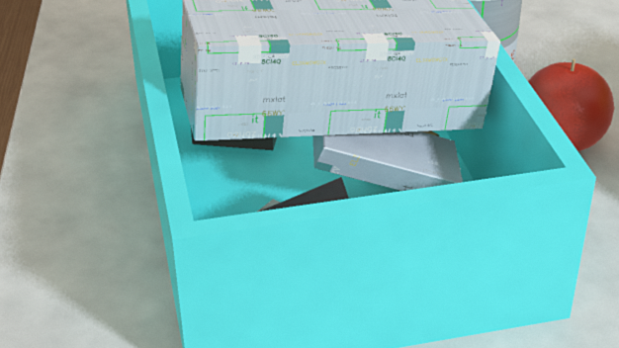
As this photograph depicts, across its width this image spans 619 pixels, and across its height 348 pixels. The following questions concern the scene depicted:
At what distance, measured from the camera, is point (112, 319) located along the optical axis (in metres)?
0.738

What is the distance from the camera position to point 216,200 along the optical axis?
83.7 centimetres

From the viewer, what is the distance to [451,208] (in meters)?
0.650

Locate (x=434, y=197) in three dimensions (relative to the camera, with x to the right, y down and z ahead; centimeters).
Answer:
(7.5, 1.4, 64.7)

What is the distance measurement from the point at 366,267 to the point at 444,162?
15.6 centimetres

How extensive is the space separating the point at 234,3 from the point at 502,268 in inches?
10.18

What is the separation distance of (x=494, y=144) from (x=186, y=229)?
0.272 metres

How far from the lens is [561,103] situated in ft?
2.766

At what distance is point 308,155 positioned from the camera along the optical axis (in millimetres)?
883

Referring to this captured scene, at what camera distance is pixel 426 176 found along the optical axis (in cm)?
77.3

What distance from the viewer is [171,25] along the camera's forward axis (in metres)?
0.950

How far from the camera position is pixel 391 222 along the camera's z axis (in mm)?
647

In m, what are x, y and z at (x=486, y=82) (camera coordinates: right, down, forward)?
(0.124, -0.064, 0.759)

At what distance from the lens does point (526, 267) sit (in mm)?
694

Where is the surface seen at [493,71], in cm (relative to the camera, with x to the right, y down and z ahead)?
(12.9, -7.2, 75.6)

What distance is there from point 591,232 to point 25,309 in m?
0.413
